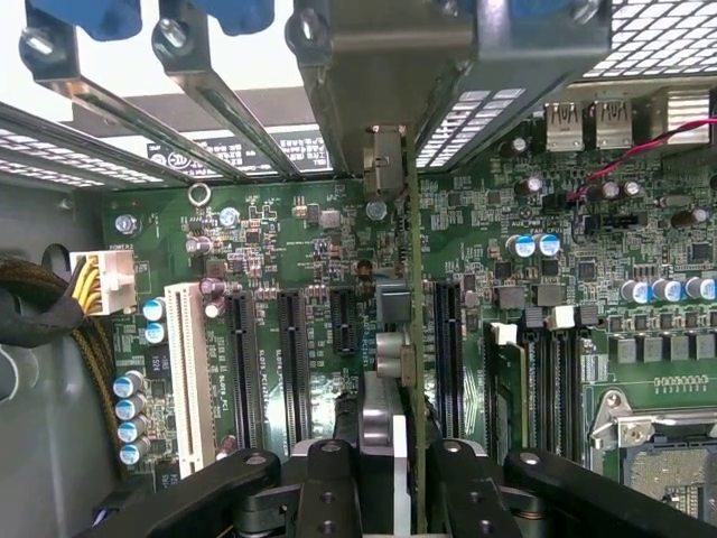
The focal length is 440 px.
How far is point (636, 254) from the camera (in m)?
0.176
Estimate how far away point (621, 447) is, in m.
0.178
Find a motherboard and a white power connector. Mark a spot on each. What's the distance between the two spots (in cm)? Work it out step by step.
Motherboard: at (571, 314), depth ~ 16.0 cm
White power connector: at (115, 263), depth ~ 16.3 cm
Gap across the image ~ 16.9 cm
Depth gap = 16.3 - 16.0 = 0.3 cm
Distance = sqrt(gap across the image**2 + depth gap**2) = sqrt(16.9**2 + 0.3**2) = 16.9 cm
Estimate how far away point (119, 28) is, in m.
0.061
